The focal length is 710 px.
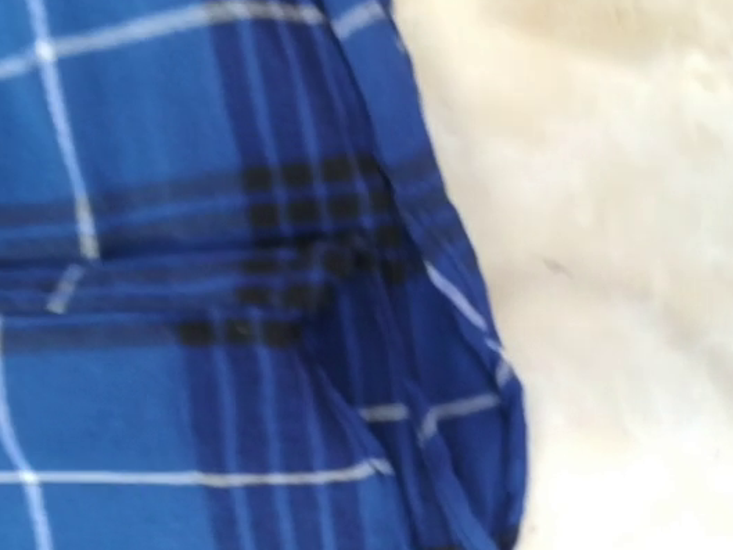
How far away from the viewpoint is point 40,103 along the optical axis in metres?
0.161

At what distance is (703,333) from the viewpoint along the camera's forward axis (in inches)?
7.86

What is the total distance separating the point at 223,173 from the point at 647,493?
149 millimetres

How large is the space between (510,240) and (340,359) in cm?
5.8

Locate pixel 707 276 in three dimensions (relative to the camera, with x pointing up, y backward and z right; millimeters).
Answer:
(0, -201, 102)

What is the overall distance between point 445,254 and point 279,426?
57 mm

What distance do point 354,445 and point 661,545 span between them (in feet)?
0.338

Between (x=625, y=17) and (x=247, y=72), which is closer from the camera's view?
(x=247, y=72)

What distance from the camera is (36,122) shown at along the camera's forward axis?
0.162 m

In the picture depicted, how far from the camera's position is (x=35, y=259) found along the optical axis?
0.164 metres

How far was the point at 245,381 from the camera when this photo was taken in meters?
0.156

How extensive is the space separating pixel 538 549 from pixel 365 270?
0.094 m

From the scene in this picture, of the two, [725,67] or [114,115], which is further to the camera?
[725,67]

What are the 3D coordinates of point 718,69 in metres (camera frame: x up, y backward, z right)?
(0.064, -0.205, 0.111)

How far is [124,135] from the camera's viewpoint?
162 millimetres

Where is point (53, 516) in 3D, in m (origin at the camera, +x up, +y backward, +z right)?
(-0.061, -0.163, -0.078)

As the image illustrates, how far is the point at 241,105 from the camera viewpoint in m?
0.161

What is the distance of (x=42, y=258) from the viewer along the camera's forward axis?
164 millimetres

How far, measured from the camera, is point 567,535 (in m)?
0.190

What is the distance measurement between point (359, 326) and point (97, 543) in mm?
86
